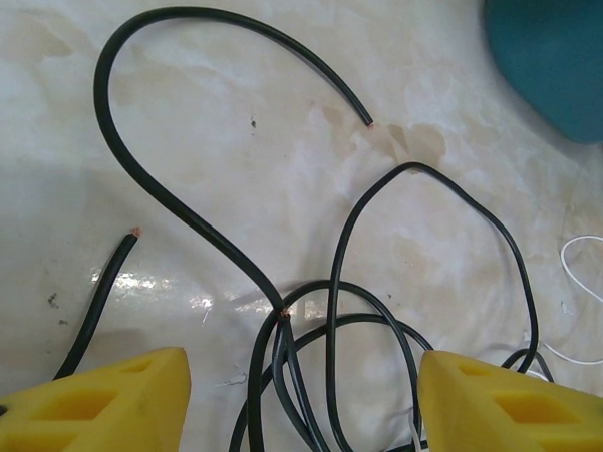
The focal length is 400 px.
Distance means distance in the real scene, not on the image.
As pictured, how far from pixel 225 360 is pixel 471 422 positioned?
76 millimetres

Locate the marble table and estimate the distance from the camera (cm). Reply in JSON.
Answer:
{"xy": [238, 81], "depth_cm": 13.3}

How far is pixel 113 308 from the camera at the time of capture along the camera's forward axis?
10.6 centimetres

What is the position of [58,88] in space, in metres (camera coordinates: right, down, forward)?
(-0.064, -0.036, 0.103)

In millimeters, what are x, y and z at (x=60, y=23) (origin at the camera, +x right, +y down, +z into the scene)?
(-65, -54, 105)

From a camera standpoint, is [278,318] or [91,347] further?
[278,318]

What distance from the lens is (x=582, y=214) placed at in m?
0.279

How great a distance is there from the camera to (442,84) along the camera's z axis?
0.198 metres

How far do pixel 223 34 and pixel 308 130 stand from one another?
44 millimetres

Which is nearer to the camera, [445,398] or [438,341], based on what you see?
[445,398]

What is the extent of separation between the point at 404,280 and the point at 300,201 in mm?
61

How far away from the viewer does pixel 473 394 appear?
69mm

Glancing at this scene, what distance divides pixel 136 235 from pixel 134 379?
47 mm

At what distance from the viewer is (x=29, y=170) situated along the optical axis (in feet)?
0.321

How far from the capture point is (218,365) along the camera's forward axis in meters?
0.121

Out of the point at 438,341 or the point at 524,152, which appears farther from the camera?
the point at 524,152

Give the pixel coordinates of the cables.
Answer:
(333, 312)

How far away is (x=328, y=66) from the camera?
157mm

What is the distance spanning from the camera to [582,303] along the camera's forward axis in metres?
0.267
